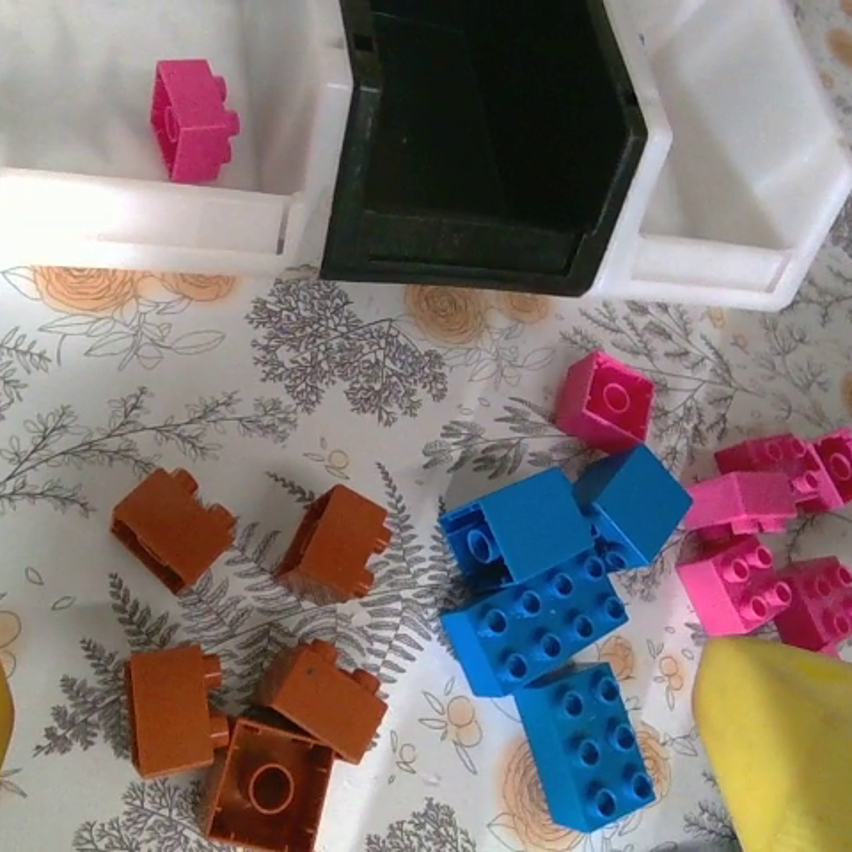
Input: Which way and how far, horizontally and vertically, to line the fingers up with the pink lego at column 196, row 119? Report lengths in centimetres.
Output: Left: 5.4 cm / up: 6.3 cm
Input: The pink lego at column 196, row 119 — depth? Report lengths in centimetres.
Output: 25.1 cm
